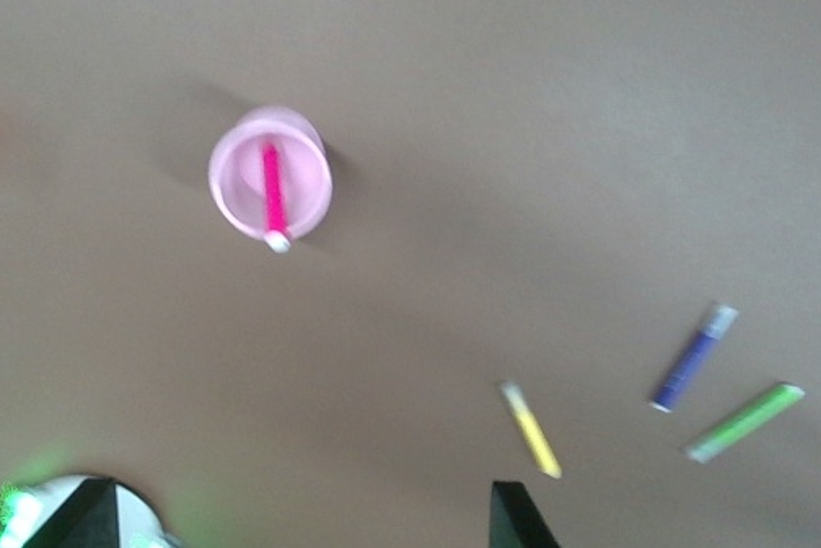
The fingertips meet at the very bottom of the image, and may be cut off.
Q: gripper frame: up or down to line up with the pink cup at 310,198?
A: up
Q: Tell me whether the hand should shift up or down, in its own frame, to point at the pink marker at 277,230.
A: up
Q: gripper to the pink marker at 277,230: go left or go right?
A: left
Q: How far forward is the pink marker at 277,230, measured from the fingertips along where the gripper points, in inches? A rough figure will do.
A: 13 inches
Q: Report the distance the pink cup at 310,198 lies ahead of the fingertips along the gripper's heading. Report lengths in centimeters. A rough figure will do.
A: 38 centimeters
